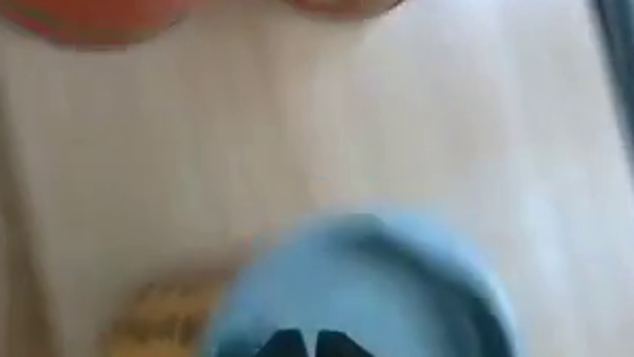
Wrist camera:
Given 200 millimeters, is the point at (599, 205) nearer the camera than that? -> No.
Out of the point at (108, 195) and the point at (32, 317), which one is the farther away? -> The more distant is the point at (32, 317).
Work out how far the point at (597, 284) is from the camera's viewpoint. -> It's about 231 millimeters away.
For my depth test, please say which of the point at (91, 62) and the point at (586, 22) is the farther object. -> That would be the point at (586, 22).
